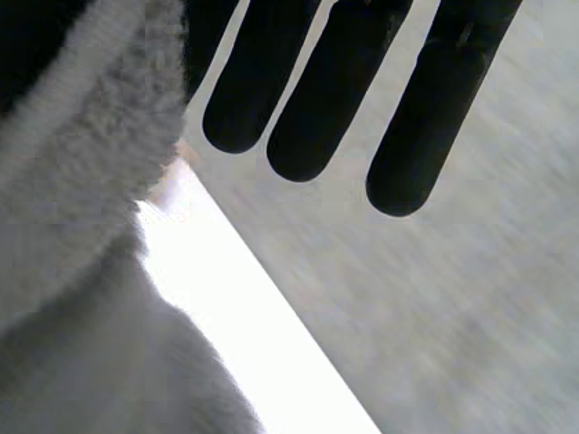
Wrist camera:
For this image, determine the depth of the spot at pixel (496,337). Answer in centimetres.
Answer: around 46.7 cm
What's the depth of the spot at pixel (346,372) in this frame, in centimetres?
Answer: around 51.6 cm
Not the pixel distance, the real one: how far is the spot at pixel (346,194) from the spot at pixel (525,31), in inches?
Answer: around 9.1 in
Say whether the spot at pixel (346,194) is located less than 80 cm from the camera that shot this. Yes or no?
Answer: yes
